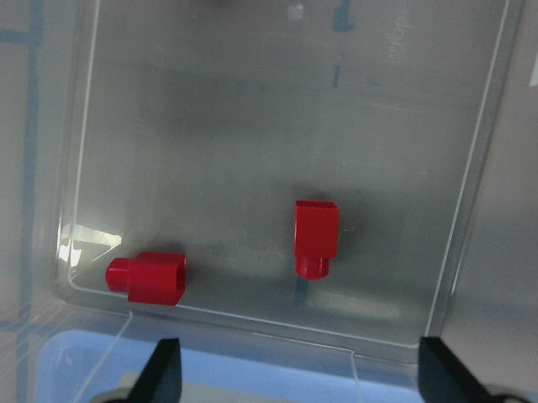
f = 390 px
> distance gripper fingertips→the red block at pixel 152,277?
About 16.5 cm
